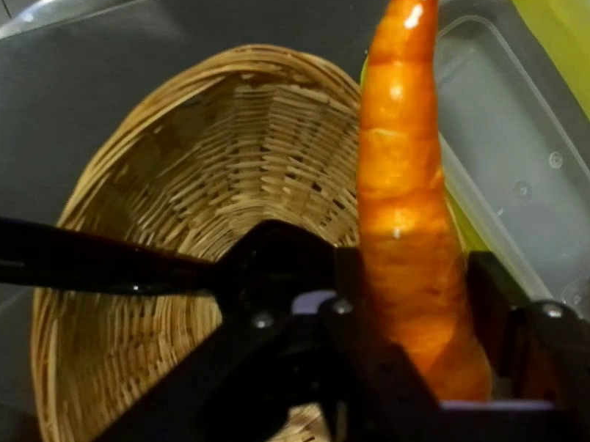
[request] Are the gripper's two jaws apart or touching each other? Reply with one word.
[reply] Apart
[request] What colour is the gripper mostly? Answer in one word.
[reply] Black
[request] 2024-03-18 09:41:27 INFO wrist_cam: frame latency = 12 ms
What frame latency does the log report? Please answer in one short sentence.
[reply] The log reports a frame latency of 12 ms.
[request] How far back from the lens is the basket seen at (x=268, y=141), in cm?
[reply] 23.8
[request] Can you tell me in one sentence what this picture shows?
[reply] A black gripper has its jaws on either side of an orange carrot, with a woven basket, a glossy black object and a clear plastic container nearby on a dark grey surface.
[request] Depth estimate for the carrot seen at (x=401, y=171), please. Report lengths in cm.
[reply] 15.1
